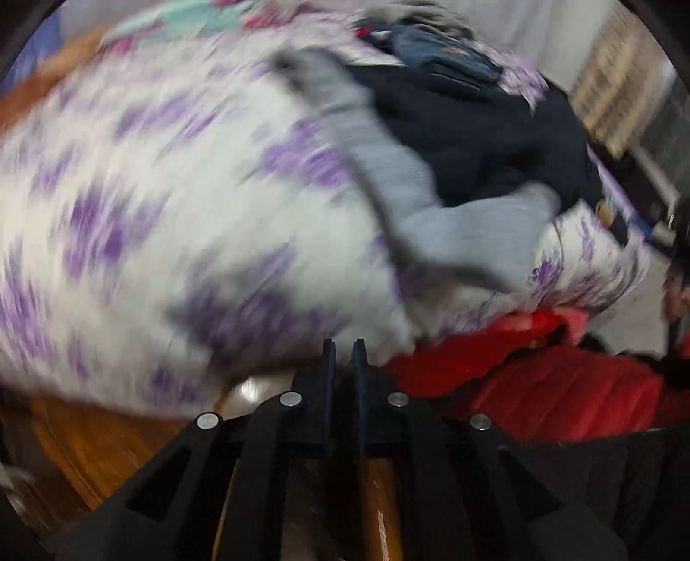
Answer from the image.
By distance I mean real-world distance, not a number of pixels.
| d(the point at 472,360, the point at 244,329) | 20.2 centimeters |
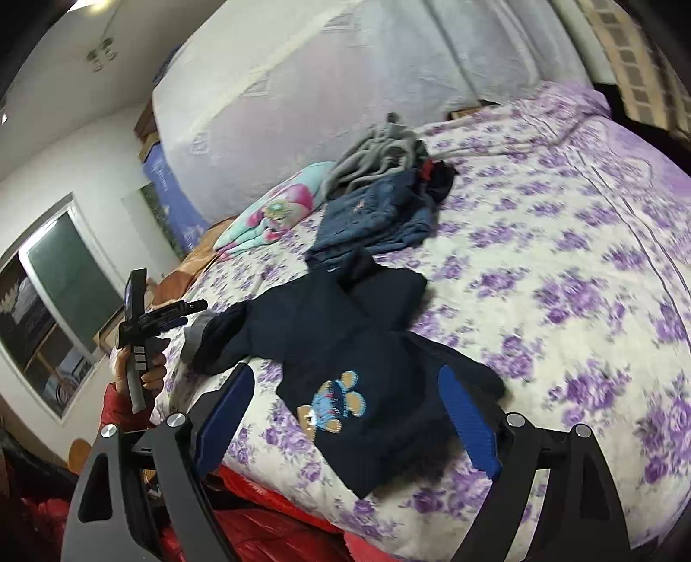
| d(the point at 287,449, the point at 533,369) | 21.4 centimeters |
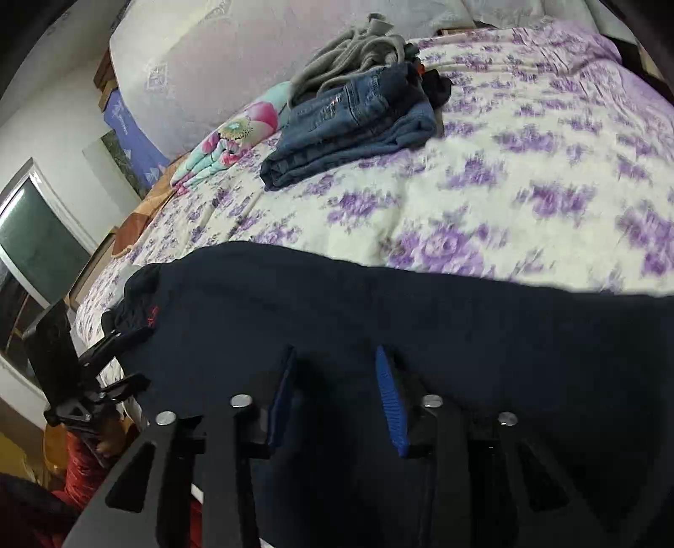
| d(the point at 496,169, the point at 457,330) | 14.4 centimeters |
